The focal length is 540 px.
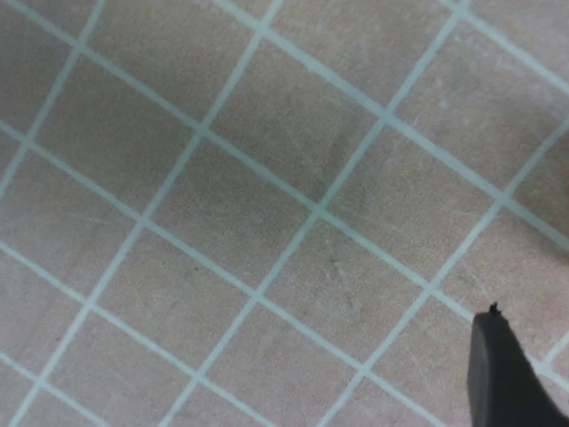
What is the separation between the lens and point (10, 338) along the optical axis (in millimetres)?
210

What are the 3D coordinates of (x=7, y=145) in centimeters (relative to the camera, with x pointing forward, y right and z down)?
(19.4, -9.6, -2.4)

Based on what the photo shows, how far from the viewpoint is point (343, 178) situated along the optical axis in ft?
0.591

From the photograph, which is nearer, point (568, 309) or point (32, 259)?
point (568, 309)

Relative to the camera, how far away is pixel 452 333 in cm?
18.5

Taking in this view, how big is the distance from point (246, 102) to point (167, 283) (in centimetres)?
7.1

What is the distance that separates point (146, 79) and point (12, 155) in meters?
0.056

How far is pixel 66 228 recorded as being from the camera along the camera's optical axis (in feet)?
0.648

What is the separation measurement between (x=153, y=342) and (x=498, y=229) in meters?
0.130

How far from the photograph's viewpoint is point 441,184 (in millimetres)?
176

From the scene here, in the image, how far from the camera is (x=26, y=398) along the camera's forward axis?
21.4 cm

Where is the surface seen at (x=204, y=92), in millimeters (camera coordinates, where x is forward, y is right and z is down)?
(181, -27, -40)

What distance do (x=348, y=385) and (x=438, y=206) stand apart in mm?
73

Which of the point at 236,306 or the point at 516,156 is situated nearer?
the point at 516,156

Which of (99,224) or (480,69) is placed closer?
(480,69)

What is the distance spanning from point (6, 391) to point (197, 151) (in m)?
0.123

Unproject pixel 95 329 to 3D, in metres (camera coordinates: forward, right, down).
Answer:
(0.204, -0.070, 0.043)

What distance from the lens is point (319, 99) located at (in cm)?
17.6

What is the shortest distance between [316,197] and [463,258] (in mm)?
54

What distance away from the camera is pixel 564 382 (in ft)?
0.599

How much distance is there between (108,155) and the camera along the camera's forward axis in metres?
0.190
